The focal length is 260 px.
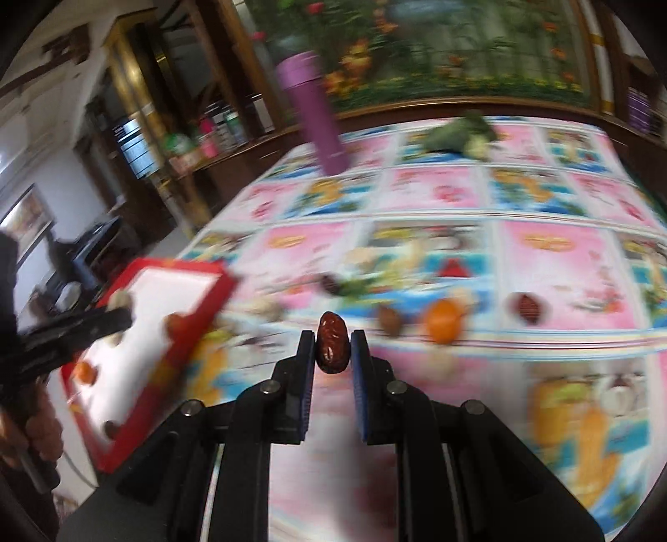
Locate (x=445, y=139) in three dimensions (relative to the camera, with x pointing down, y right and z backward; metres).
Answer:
(-0.219, 0.186, -0.345)

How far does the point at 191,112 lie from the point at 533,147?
233.6cm

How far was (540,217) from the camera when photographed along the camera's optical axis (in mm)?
197

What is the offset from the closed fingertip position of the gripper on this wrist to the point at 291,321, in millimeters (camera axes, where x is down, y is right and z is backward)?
(2, -33, -82)

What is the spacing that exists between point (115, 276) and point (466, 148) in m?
4.101

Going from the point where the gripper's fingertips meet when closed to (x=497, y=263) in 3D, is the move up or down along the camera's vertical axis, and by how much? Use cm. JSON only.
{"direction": "up", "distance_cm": 4.6}

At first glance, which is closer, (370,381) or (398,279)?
(370,381)

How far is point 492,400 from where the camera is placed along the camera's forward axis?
11.4 centimetres

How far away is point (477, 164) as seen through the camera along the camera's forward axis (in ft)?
1.030

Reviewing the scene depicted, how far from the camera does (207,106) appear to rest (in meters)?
1.446

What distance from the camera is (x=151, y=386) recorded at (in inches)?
6.69

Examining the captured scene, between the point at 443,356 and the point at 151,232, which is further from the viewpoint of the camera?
the point at 151,232

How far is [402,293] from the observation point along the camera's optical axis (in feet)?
0.640

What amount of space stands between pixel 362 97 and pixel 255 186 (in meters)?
0.968

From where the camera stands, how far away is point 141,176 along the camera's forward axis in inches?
105.19

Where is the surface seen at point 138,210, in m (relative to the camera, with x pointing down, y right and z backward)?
(-0.884, -2.632, -2.732)

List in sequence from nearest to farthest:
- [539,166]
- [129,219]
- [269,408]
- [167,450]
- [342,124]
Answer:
[167,450] → [269,408] → [539,166] → [342,124] → [129,219]

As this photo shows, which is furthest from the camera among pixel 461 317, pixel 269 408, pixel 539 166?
pixel 539 166

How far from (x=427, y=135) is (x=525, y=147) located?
18.3cm

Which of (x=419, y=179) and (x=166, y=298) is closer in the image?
(x=166, y=298)

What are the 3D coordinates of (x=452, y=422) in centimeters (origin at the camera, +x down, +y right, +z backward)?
(4.5, 3.7, -6.3)

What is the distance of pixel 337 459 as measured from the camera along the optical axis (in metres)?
0.120

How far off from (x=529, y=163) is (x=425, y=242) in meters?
0.264

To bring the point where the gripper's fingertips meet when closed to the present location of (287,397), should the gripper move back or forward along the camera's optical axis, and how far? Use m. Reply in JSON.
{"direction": "back", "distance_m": 0.053}

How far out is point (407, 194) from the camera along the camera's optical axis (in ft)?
0.991

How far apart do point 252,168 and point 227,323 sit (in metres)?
1.396

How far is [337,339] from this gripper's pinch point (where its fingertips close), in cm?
1.7
